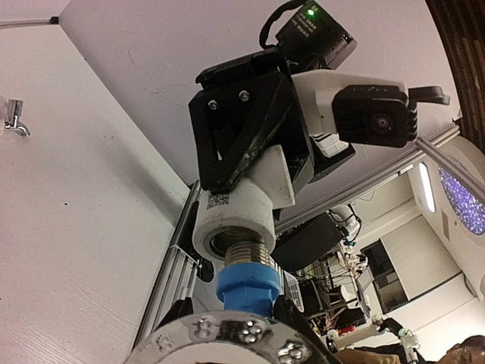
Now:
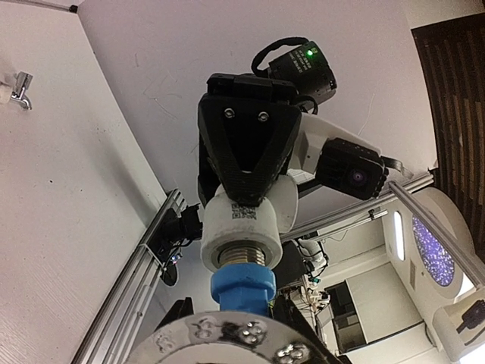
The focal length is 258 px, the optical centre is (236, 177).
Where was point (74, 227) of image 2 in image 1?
[99, 245]
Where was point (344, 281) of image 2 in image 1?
[379, 240]
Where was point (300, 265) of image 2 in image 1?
[334, 231]
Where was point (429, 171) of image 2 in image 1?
[454, 121]
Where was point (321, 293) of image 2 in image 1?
[358, 256]
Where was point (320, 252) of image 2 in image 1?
[353, 215]
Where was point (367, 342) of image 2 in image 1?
[409, 299]
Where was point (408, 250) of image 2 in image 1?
[438, 201]
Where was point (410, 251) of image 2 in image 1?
[440, 202]
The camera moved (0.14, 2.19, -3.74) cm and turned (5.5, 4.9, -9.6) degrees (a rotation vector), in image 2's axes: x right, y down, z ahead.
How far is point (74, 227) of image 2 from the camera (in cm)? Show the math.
Same point in image 1: (99, 245)
Lens distortion: too large to triangulate
Estimated depth ≈ 43.2 cm
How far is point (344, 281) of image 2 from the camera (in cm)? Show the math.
Same point in image 1: (379, 240)
Lens distortion: too large to triangulate
Estimated depth ≈ 509.3 cm
